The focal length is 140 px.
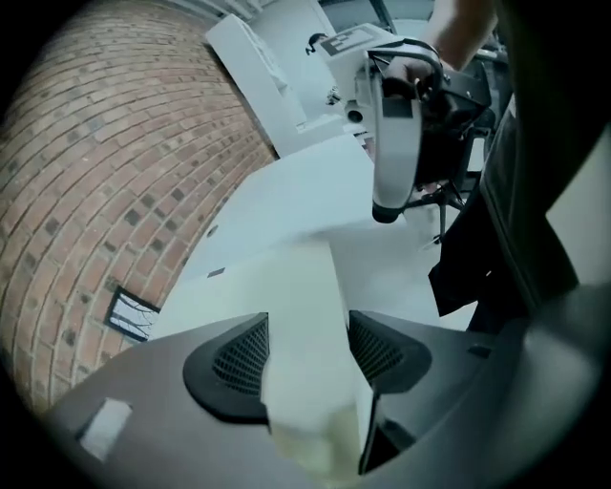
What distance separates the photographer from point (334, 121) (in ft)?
2.936

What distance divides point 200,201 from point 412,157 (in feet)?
2.235

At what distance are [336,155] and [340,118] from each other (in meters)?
0.783

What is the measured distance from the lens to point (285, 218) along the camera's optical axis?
31.3cm

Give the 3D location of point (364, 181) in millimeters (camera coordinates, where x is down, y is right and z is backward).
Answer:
(-129, 119, -284)

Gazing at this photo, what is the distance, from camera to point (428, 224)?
900 mm

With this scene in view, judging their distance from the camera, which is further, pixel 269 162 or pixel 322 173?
pixel 269 162

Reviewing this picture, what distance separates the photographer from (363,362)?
0.067 metres

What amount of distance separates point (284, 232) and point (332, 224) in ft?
0.318

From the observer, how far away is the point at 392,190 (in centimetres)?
8.4

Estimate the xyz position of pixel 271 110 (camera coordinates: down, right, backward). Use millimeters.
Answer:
(-1004, -277, -850)

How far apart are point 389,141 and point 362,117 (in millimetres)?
95

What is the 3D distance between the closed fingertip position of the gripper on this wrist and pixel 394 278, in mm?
98

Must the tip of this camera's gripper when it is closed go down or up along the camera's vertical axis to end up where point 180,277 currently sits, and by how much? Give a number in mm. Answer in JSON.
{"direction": "down", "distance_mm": 59}

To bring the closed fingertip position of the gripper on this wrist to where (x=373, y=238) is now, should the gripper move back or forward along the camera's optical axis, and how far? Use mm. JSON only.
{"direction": "forward", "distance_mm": 82}

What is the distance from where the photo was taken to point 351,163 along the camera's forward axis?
0.357m

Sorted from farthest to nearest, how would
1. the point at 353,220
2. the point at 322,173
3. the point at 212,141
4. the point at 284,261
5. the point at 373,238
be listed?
the point at 212,141, the point at 322,173, the point at 353,220, the point at 373,238, the point at 284,261

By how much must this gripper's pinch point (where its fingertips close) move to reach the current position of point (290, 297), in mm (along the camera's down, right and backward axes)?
(-9, -22, -1)

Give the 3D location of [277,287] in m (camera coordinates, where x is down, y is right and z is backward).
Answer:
(0.039, -0.026, -0.119)

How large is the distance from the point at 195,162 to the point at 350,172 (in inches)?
25.28

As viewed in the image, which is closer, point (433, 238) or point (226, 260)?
point (226, 260)

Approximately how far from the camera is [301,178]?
0.423 meters

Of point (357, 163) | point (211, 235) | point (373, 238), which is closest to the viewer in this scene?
point (373, 238)

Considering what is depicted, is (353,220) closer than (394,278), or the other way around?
(394,278)

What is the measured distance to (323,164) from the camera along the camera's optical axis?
16.69 inches

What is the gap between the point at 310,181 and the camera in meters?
0.379

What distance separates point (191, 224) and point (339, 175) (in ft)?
1.782
